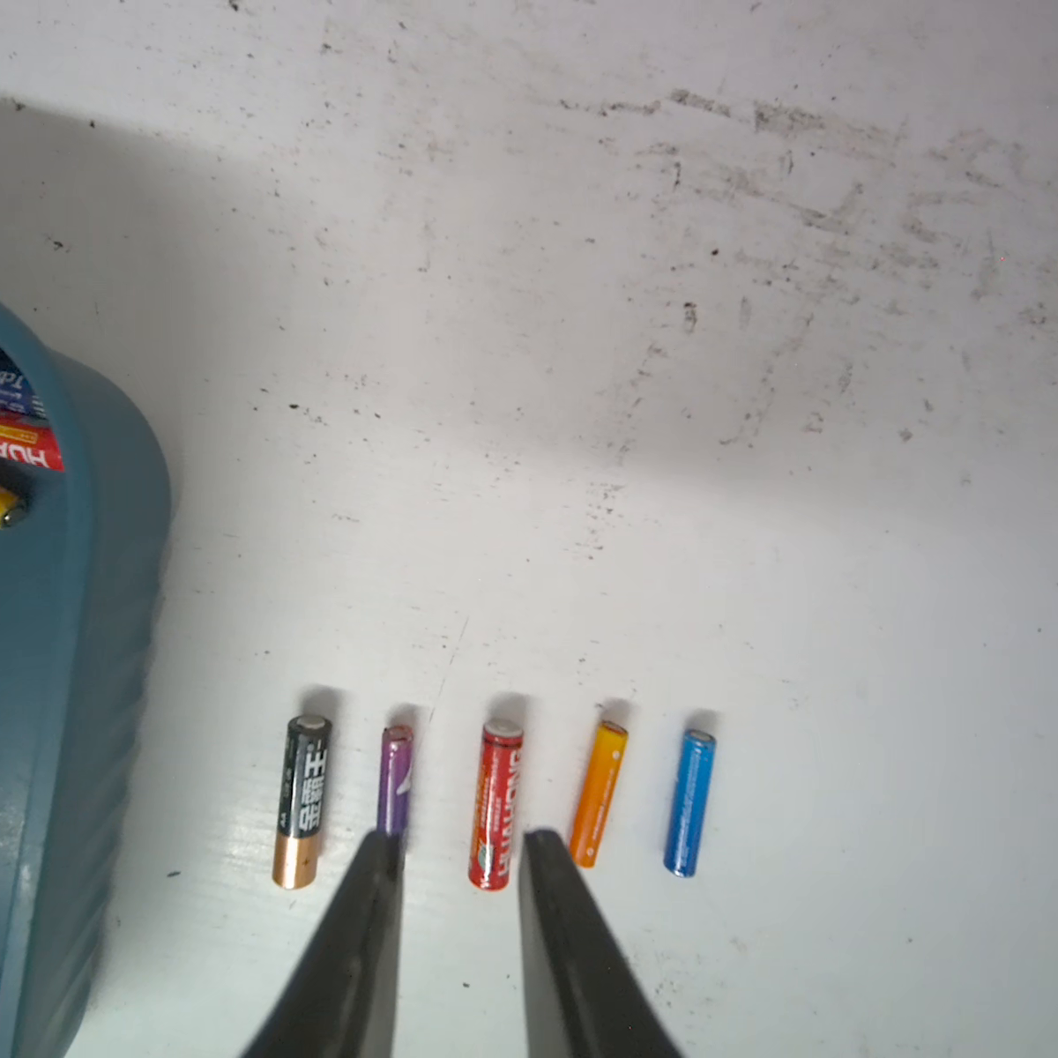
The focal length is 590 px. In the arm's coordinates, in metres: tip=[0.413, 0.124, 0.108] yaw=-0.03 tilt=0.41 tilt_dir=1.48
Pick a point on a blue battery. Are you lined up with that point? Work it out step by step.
Blue battery: at (701, 743)
Going straight down, the gripper lands at: (440, 677)
Offset right in the picture ≈ 0.083 m
Offset up in the picture ≈ -0.018 m
Picture right, in the arm's axes = (cos(yaw), sin(yaw)) = (cos(-0.03), sin(-0.03)) = (1.000, -0.030)
Picture up, in the arm's axes = (-sin(yaw), cos(yaw)) = (0.030, 1.000)
Move = offset right * picture right + offset up * picture up = 0.083 * (1.000, -0.030) + (-0.018) * (0.030, 1.000) = (0.082, -0.020) m
New position = tip + move = (0.413, 0.124) + (0.082, -0.020) = (0.495, 0.104) m
Distance to move = sqrt(0.082^2 + (-0.020)^2) = 0.084 m
Lined up (within 0.02 m)? 0.084 >= 0.02, so no
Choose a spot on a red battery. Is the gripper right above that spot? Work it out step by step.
Red battery: at (501, 736)
Going straight down, the gripper lands at: (440, 677)
Offset right in the picture ≈ 0.018 m
Offset up in the picture ≈ -0.014 m
Picture right, in the arm's axes = (cos(yaw), sin(yaw)) = (cos(-0.03), sin(-0.03)) = (1.000, -0.030)
Picture up, in the arm's axes = (-sin(yaw), cos(yaw)) = (0.030, 1.000)
Move = offset right * picture right + offset up * picture up = 0.018 * (1.000, -0.030) + (-0.014) * (0.030, 1.000) = (0.018, -0.015) m
New position = tip + move = (0.413, 0.124) + (0.018, -0.015) = (0.431, 0.109) m
Distance to move = sqrt(0.018^2 + (-0.015)^2) = 0.023 m
Lined up (within 0.02 m)? 0.023 >= 0.02, so no
